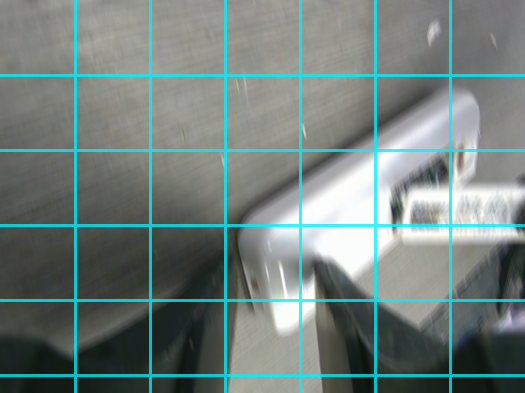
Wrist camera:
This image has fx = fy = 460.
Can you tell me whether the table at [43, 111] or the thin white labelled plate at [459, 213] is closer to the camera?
The table.

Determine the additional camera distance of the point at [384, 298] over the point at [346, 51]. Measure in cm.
~8.7 cm.

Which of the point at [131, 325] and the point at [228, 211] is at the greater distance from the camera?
The point at [228, 211].

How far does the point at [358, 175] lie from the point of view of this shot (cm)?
~15.7 cm.

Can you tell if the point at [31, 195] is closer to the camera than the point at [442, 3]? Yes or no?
Yes.

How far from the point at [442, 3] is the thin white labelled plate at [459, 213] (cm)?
~9.1 cm.

